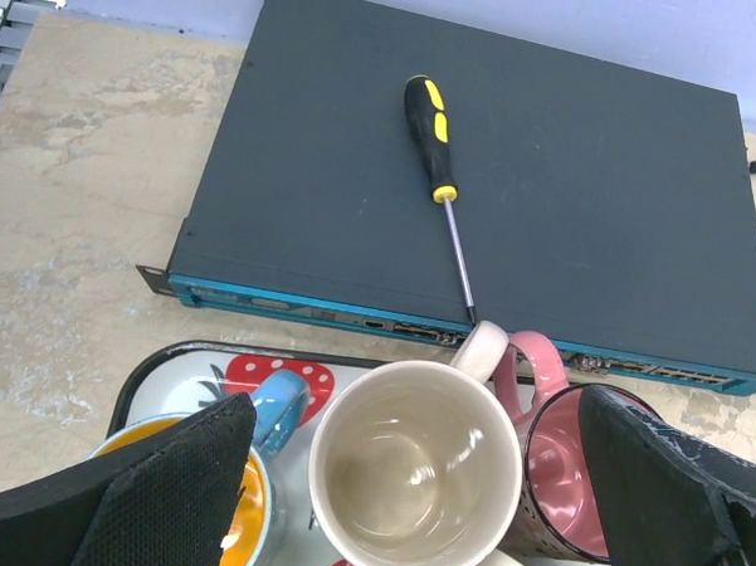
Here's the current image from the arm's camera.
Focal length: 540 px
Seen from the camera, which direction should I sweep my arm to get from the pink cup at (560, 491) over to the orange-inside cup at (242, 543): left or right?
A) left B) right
A)
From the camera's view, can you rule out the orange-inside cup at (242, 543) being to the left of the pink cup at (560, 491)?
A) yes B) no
B)
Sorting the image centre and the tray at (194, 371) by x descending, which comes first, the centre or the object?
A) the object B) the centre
B)
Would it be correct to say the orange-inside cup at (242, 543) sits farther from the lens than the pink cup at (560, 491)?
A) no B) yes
A)
